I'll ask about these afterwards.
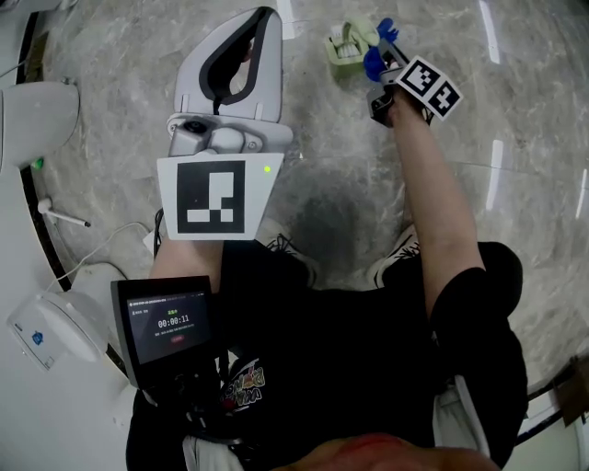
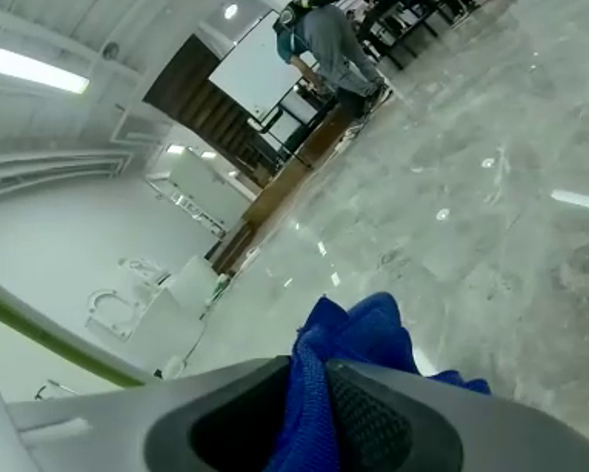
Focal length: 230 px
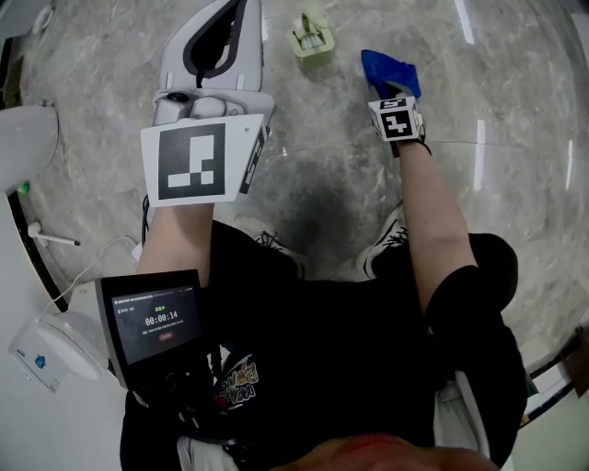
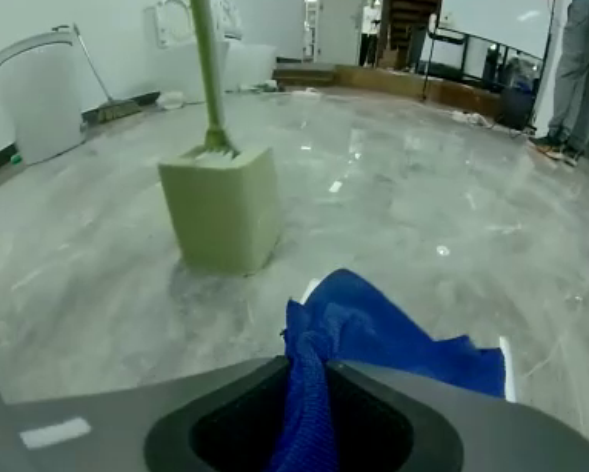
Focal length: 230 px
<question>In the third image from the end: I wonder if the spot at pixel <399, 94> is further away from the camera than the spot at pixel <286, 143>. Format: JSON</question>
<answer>{"estimate": false}</answer>
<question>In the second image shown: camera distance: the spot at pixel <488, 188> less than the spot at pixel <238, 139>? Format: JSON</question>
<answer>{"estimate": true}</answer>
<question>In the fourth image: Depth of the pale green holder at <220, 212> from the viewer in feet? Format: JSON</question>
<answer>{"estimate_ft": 0.6}</answer>
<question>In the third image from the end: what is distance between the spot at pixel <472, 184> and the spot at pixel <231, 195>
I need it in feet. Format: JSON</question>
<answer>{"estimate_ft": 16.8}</answer>
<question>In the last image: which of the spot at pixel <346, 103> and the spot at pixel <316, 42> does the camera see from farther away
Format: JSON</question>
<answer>{"estimate": "spot at pixel <316, 42>"}</answer>
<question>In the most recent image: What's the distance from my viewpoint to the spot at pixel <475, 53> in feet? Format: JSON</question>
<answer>{"estimate_ft": 6.5}</answer>
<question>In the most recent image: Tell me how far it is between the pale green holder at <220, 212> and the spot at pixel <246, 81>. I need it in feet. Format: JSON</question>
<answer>{"estimate_ft": 7.1}</answer>
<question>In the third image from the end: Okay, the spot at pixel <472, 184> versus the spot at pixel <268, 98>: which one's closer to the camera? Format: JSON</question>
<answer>{"estimate": "spot at pixel <472, 184>"}</answer>
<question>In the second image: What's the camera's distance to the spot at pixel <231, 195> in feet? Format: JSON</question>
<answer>{"estimate_ft": 16.6}</answer>
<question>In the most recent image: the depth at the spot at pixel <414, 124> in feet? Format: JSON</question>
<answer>{"estimate_ft": 2.9}</answer>
